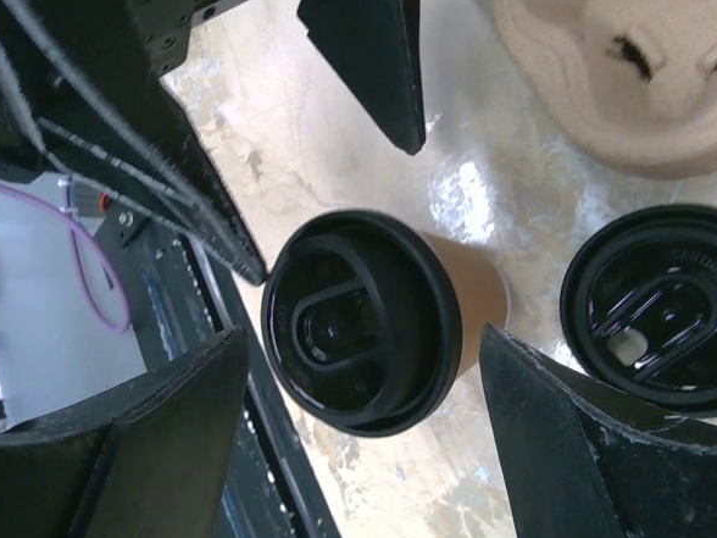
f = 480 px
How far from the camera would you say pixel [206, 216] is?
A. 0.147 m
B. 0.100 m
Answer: A
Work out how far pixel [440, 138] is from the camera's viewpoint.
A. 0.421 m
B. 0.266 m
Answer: B
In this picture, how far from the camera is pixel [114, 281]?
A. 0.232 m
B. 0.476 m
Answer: B
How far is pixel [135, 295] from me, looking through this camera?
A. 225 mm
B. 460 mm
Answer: B
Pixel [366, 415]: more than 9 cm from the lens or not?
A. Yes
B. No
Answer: A
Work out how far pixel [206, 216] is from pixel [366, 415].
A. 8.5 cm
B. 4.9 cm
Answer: A
